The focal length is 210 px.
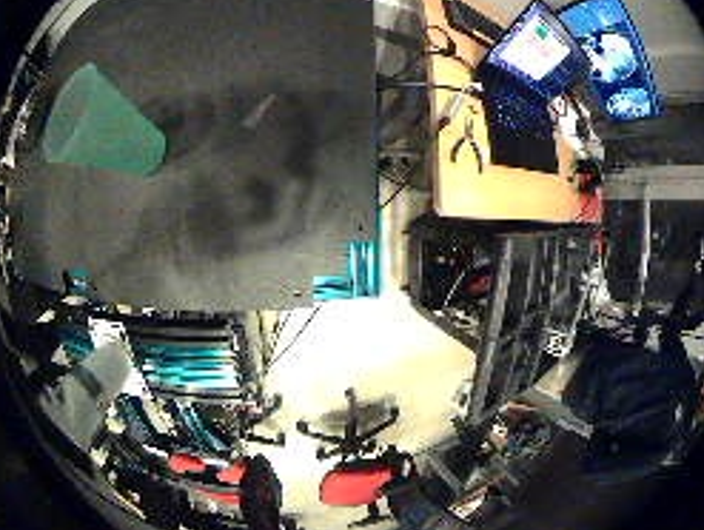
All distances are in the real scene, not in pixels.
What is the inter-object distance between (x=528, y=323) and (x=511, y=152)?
0.459 metres

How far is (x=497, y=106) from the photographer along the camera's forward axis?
36.7cm

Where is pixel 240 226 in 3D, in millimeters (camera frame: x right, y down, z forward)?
(-155, -49, 278)

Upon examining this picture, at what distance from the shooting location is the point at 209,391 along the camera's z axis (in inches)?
15.64

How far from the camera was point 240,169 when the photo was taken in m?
0.262

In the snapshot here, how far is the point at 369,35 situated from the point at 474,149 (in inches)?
12.80

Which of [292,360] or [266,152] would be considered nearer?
[266,152]

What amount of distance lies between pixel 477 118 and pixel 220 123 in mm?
522

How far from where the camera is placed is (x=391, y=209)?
4.528ft

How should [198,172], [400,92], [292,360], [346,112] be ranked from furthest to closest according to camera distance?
[292,360]
[400,92]
[346,112]
[198,172]

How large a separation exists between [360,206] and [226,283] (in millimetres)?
227

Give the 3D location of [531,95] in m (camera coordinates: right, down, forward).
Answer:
(0.565, -0.507, 0.393)

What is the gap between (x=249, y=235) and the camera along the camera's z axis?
0.284 metres

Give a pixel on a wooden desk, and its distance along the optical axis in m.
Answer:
[503,175], 0.418 m

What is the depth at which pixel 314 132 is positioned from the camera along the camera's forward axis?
0.914ft

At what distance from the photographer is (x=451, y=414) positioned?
6.626ft

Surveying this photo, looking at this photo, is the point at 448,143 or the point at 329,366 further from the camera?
the point at 329,366

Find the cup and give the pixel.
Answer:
(101, 123)

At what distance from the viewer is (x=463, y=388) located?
1.941 m
